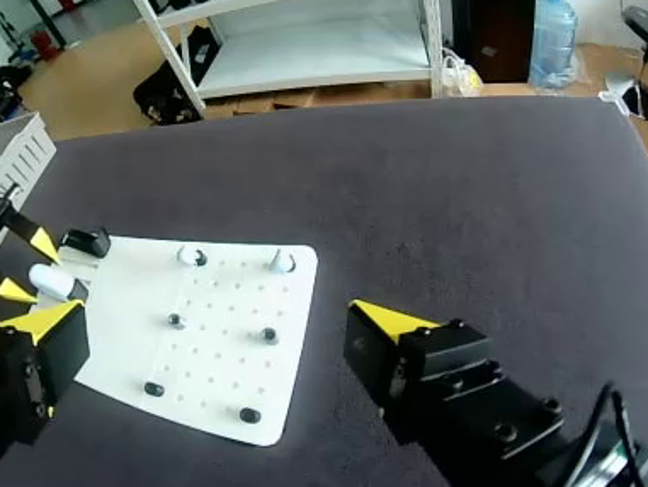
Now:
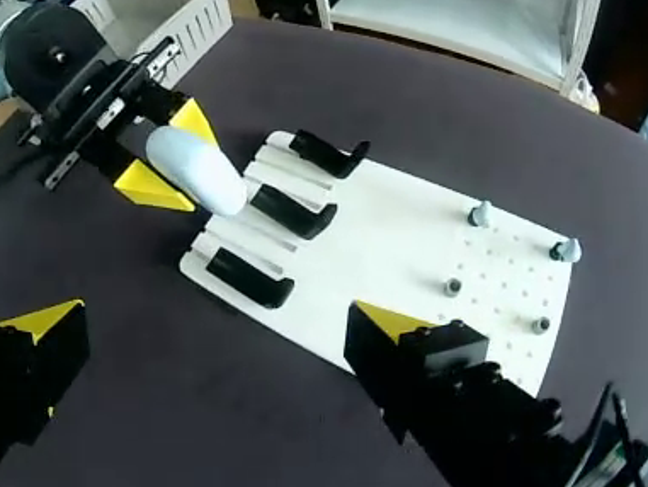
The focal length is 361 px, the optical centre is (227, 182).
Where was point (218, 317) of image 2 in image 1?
hidden
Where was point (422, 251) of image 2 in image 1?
[160, 298]
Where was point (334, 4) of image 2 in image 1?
[199, 81]
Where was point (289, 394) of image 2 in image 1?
[88, 423]
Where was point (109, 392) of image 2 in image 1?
out of view
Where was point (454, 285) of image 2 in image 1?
[179, 319]
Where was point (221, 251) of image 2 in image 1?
hidden
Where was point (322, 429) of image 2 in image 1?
[112, 447]
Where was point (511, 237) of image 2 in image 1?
[239, 264]
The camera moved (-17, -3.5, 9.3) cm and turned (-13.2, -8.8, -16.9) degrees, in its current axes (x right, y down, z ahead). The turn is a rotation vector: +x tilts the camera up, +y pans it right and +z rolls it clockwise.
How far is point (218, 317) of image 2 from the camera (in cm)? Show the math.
Match in image 1: hidden, so can't triangulate
Estimated depth ≈ 26.1 cm
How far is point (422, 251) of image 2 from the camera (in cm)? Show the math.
Match in image 1: (160, 298)
Lens distortion: too large to triangulate
Estimated depth ≈ 23.2 cm
